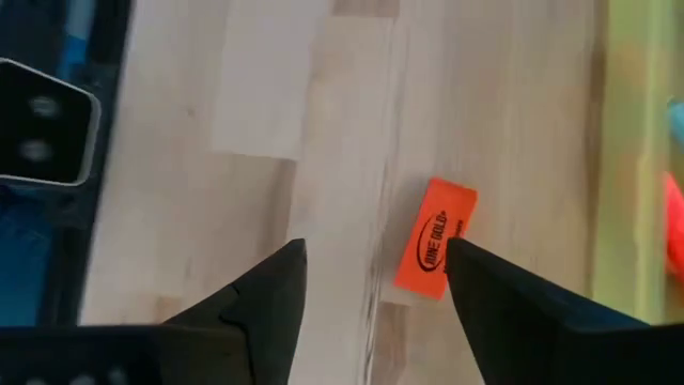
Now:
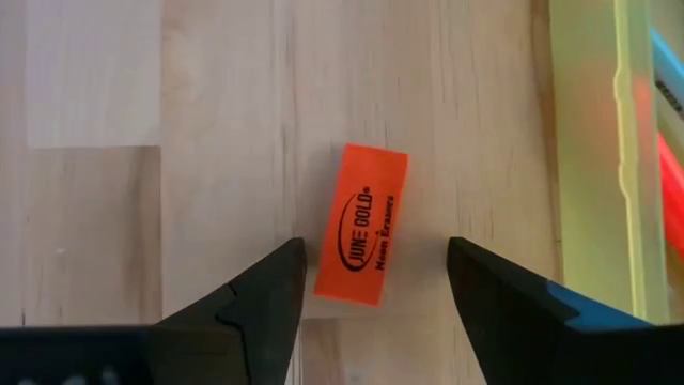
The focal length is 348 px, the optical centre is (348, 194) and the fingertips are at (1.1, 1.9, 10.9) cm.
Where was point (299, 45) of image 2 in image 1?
[406, 102]
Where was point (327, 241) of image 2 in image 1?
[409, 246]
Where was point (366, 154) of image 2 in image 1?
[445, 186]
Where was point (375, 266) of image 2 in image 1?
[442, 270]
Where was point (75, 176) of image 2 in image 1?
[235, 173]
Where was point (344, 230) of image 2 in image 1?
[423, 240]
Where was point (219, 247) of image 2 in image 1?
[329, 240]
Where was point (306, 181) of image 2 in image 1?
[398, 201]
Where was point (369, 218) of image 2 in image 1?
[442, 234]
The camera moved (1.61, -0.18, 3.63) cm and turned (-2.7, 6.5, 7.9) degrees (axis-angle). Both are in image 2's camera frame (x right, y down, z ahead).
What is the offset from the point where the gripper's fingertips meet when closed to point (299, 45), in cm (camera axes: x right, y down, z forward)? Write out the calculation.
Match in image 1: (406, 102)
Lens distortion: small
Corrected for the turn = (406, 102) rotated by (2.7, -6.5, -7.9) degrees = (352, 81)
Disparity in x = 352 − 299 = 53 px
Pixels from centre = 352 − 348 = 4 px
Depth = (focal length × move right − pixels from centre × move ahead) / disparity = (348 × 1.61 − 4 × 3.63) / 53 = (560.28 − 14.52) / 53 = 545.76 / 53 = 10.3 cm
Right of the camera = (x − centre x) × depth / focal length = (299 − 348) × 10.3 / 348 = -1.5 cm
Down from the camera = (y − centre y) × depth / focal length = (45 − 194) × 10.3 / 348 = -4.4 cm
From the fingertips = (right, down, depth) − fingertips = (-1.5, -4.4, 10.3) − (1.1, 1.9, 10.9) = (-2.6, -6.3, -0.6) cm
Between the fingers? no
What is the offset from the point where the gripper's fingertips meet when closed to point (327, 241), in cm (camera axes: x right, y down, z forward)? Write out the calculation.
Match in image 1: (409, 246)
Lens distortion: small
Corrected for the turn = (409, 246) rotated by (2.7, -6.5, -7.9) degrees = (374, 223)
Disparity in x = 374 − 327 = 47 px
Pixels from centre = 374 − 348 = 26 px
Depth = (focal length × move right − pixels from centre × move ahead) / disparity = (348 × 1.61 − 26 × 3.63) / 47 = (560.28 − 94.38) / 47 = 465.9 / 47 = 9.9 cm
Right of the camera = (x − centre x) × depth / focal length = (327 − 348) × 9.9 / 348 = -0.6 cm
Down from the camera = (y − centre y) × depth / focal length = (241 − 194) × 9.9 / 348 = 1.3 cm
From the fingertips = (right, down, depth) − fingertips = (-0.6, 1.3, 9.9) − (1.1, 1.9, 10.9) = (-1.7, -0.6, -1.0) cm
Between the fingers? yes
